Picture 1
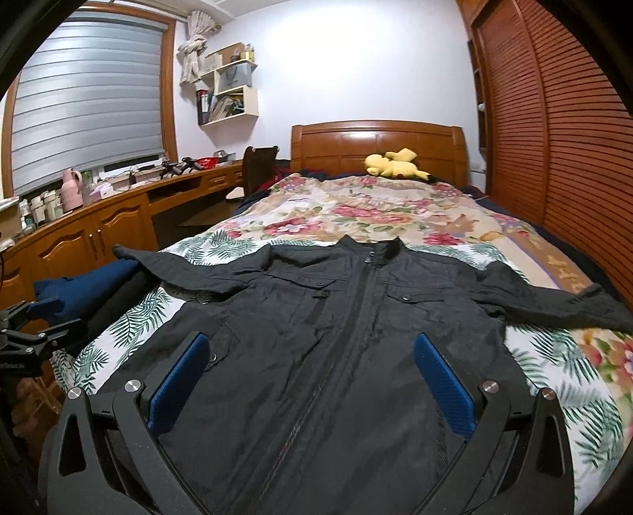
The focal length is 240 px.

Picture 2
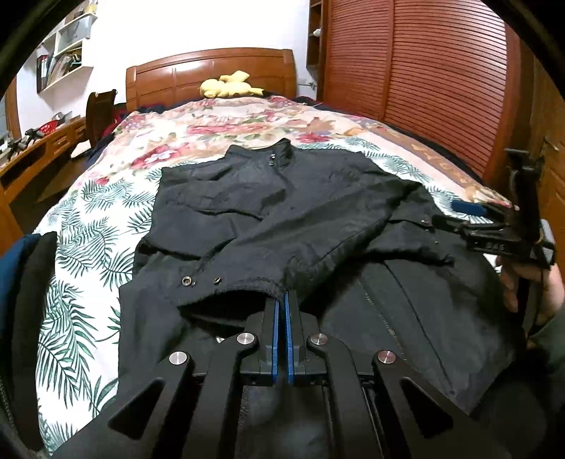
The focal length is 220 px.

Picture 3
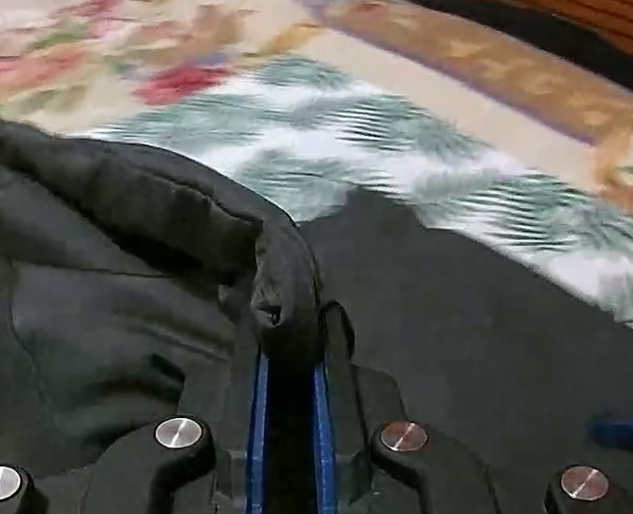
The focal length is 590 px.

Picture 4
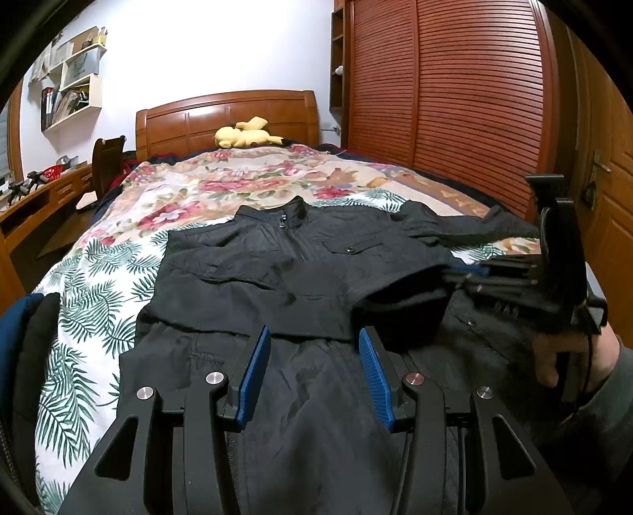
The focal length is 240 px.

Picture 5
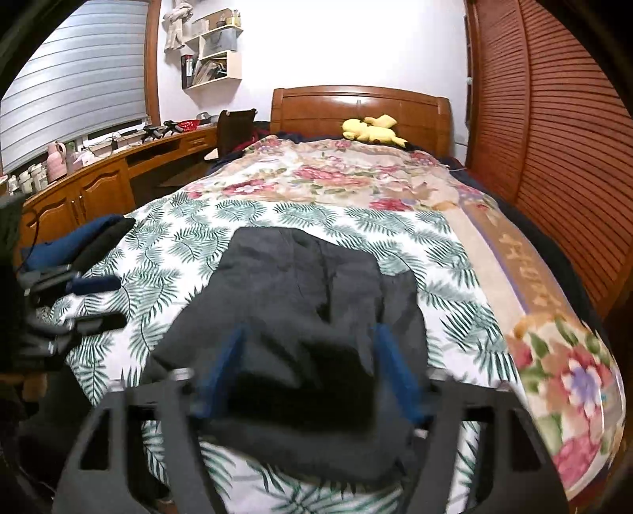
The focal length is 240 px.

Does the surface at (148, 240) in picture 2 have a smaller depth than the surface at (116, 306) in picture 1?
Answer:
Yes
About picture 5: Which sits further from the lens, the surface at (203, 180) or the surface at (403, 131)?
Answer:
The surface at (403, 131)
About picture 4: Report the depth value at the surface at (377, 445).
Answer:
12.7 centimeters
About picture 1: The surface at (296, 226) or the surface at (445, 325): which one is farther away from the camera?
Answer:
The surface at (296, 226)
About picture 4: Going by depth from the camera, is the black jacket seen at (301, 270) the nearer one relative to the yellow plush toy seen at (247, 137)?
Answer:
Yes
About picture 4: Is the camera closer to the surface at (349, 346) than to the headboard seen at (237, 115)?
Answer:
Yes
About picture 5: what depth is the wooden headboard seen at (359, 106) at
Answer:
145.1 centimeters
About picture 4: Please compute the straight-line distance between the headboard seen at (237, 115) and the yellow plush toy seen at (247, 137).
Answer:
24.6 centimeters
